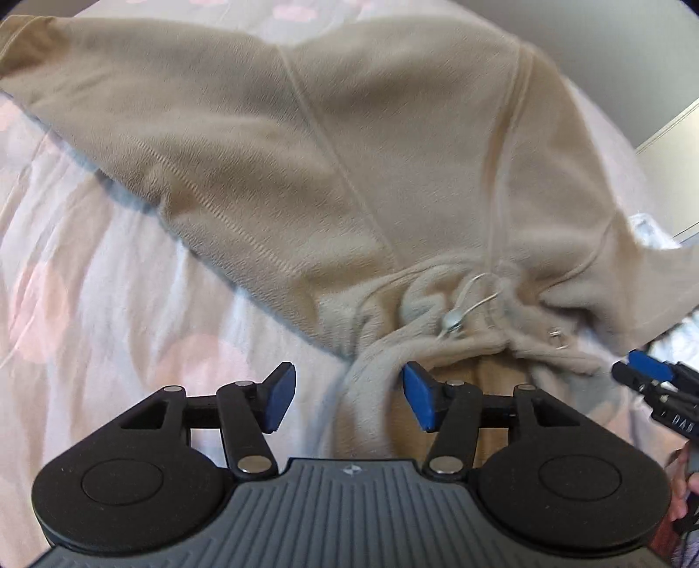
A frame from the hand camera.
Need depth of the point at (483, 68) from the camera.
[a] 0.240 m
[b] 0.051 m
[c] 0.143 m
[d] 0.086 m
[a] 0.240 m
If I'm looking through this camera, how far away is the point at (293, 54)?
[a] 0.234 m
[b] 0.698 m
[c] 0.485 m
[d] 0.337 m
[a] 0.234 m
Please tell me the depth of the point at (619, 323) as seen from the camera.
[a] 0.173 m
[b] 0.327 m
[b] 0.327 m
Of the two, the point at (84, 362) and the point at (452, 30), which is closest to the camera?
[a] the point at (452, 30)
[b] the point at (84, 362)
[b] the point at (84, 362)
